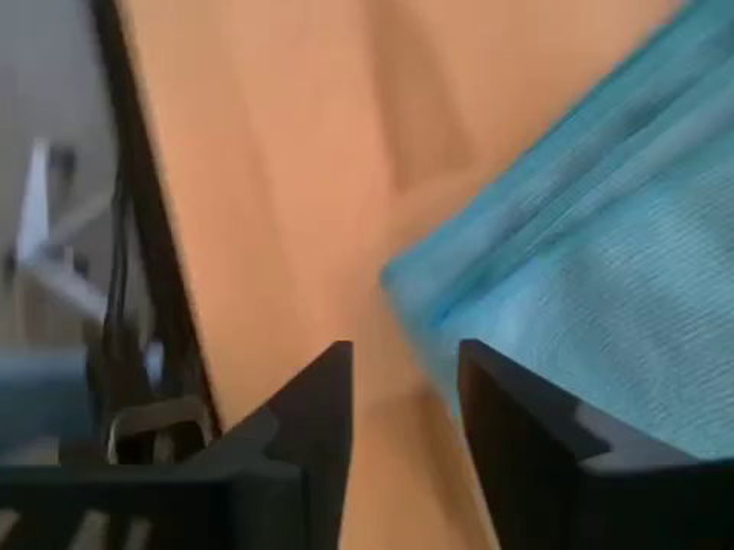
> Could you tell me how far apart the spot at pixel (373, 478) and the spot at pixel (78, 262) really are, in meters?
0.170m
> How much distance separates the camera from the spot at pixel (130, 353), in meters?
0.192m
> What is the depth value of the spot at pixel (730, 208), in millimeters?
149mm
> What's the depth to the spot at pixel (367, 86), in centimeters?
19.3cm
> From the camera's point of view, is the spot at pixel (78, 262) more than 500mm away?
No
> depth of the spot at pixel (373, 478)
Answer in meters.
0.181m
